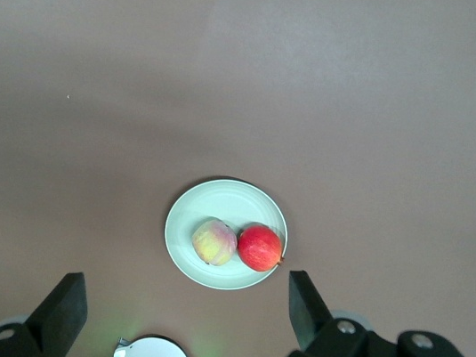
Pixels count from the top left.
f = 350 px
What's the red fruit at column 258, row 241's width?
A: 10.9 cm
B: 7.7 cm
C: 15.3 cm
B
